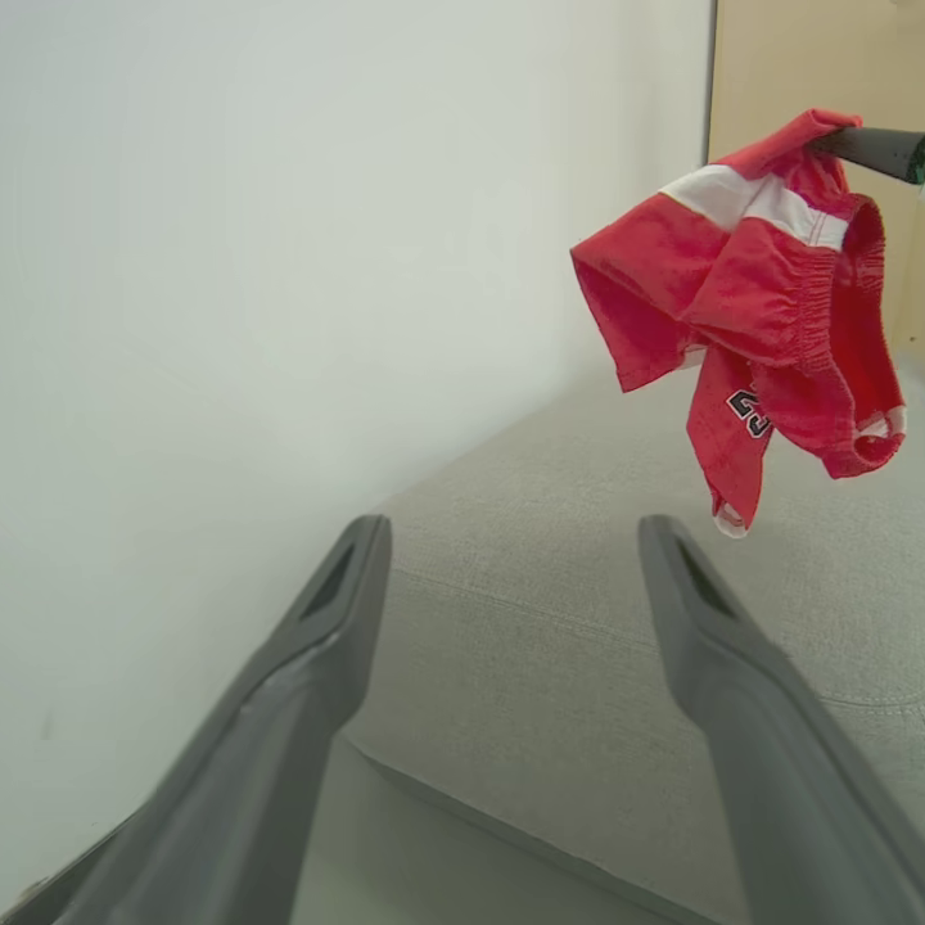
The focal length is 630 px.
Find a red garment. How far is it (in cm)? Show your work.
Location: (735, 267)
Edges: (698, 169), (848, 475)
Span in pixels = √((848 − 698)² + (475 − 169)²) = 341 px
True span ≈ 21.8 cm
Distance from the camera = focal length × true span / span in pixels = 630 × 21.8 / 341 = 40.3 cm
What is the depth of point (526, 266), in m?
1.188
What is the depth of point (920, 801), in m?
0.406
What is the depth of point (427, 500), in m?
0.667
